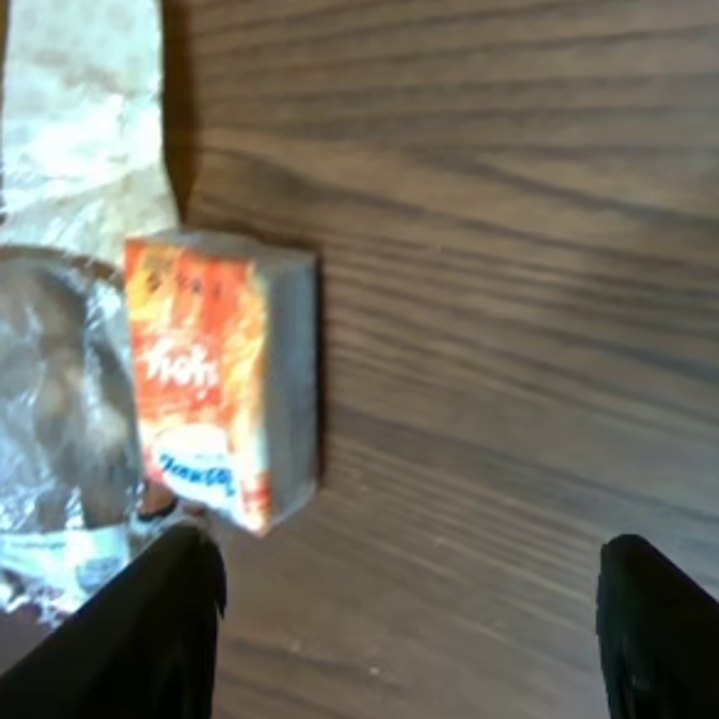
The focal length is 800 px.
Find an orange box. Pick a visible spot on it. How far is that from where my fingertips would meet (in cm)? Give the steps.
Where the fingertips would meet: pixel (424, 575), depth: about 9.5 cm
Orange box: pixel (225, 382), depth: about 20.2 cm
Forward = object depth - fingertip depth = 20.2 - 9.5 = 10.7 cm
Right of the fingertips: about -5.1 cm
Down from the fingertips: about -0.9 cm
Distance = sqrt(forward^2 + right^2 + down^2) = sqrt(10.7^2 + (-5.1)^2 + (-0.9)^2) = 11.9 cm
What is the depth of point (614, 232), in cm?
16.8
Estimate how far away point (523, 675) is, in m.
0.212
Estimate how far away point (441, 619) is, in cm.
22.2
